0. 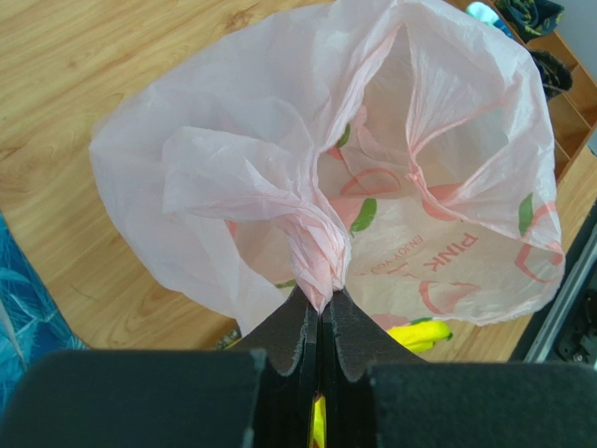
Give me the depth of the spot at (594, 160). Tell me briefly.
Somewhere near 66.6 cm.
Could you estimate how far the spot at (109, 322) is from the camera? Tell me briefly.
It's roughly 38.3 cm from the lens.
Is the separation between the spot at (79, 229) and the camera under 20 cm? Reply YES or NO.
NO.
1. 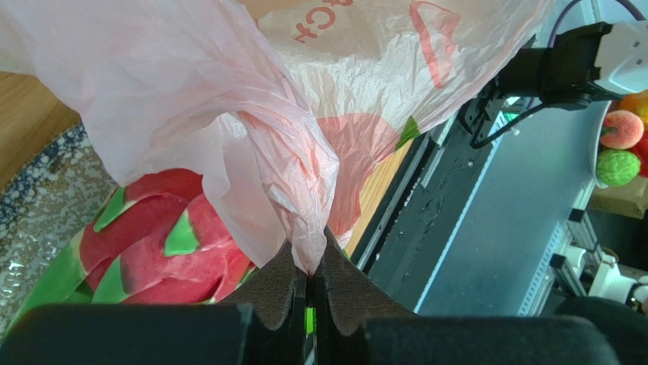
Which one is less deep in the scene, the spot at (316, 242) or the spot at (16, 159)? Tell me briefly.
The spot at (316, 242) is closest.
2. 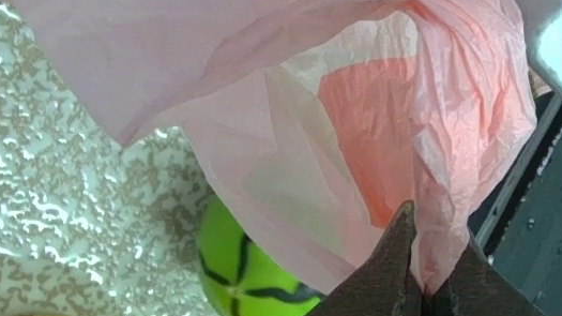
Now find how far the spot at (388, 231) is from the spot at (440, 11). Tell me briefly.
Estimated: 4.0 cm.
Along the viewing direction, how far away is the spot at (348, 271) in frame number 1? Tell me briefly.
It's roughly 10.0 cm from the lens.
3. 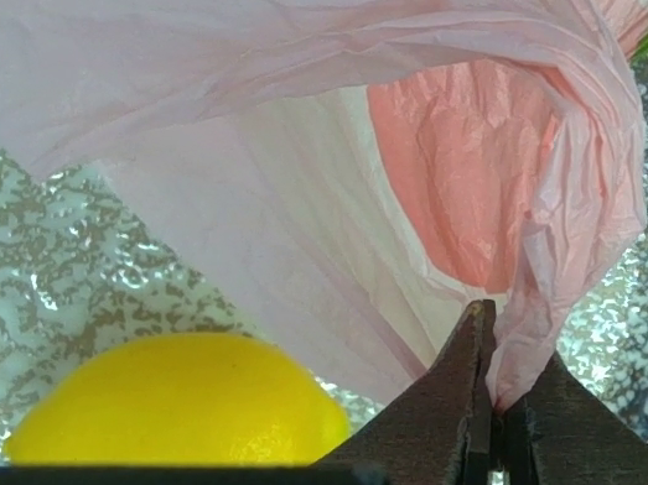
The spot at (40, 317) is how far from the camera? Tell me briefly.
Looks like 26.9 cm.
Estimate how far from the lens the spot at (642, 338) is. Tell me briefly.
Looks like 28.7 cm.
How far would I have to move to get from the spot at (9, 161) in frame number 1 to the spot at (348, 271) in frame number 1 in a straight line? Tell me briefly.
Around 23.3 cm, point to point.
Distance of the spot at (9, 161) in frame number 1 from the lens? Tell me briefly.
Roughly 22.9 cm from the viewpoint.
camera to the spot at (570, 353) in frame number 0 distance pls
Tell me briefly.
Looks like 54.6 cm.
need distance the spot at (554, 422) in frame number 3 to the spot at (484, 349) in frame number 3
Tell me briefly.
Looks like 2.9 cm.
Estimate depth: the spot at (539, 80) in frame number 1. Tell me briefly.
Roughly 49.5 cm.
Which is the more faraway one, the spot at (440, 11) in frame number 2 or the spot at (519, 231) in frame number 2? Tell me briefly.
Probably the spot at (519, 231) in frame number 2.
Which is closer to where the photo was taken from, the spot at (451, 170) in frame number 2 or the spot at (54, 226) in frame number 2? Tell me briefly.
The spot at (451, 170) in frame number 2 sits closer.
